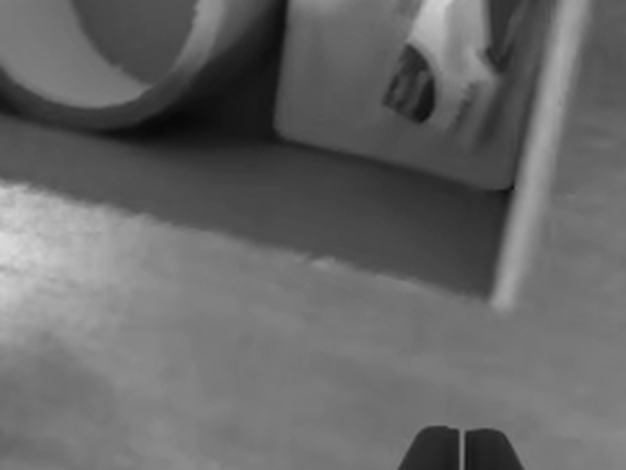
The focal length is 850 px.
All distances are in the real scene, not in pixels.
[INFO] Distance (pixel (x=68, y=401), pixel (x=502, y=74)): 226 mm
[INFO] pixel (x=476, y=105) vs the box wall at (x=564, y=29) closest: The box wall at (x=564, y=29)
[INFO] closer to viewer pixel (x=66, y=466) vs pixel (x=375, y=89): Pixel (x=375, y=89)
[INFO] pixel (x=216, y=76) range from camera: 254 mm
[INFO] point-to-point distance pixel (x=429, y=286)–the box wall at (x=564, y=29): 64 mm
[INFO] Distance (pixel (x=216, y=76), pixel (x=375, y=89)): 48 mm
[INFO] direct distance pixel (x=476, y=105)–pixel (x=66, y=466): 237 mm
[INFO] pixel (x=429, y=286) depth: 187 mm
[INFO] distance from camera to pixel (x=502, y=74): 232 mm
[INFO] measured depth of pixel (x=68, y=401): 363 mm
